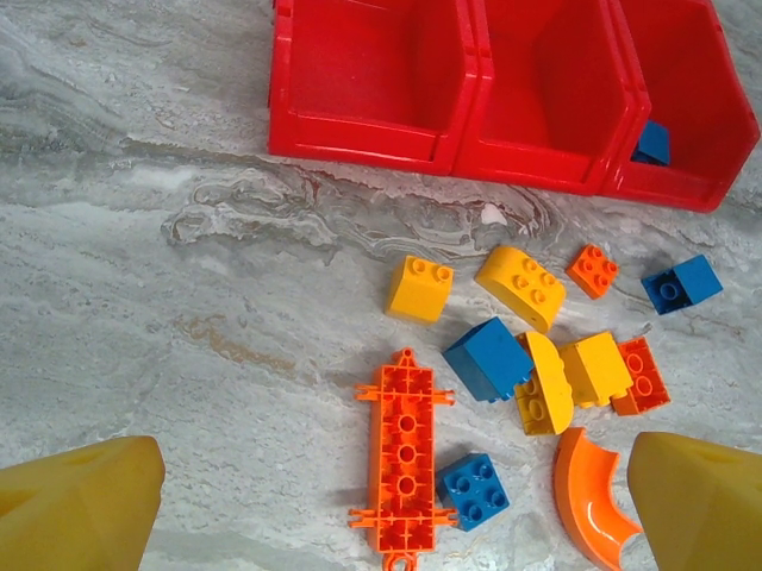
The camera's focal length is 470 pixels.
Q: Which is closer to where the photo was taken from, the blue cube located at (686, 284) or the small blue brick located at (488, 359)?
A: The small blue brick, I think.
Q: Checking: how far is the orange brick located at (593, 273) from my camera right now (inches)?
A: Close to 13.8 inches.
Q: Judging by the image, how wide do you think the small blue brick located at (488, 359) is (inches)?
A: 1.7 inches wide.
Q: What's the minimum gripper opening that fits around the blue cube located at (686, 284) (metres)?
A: 0.031 metres wide.
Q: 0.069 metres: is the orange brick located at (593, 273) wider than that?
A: No.
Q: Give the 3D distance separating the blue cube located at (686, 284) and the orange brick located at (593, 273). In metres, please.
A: They're about 0.069 metres apart.
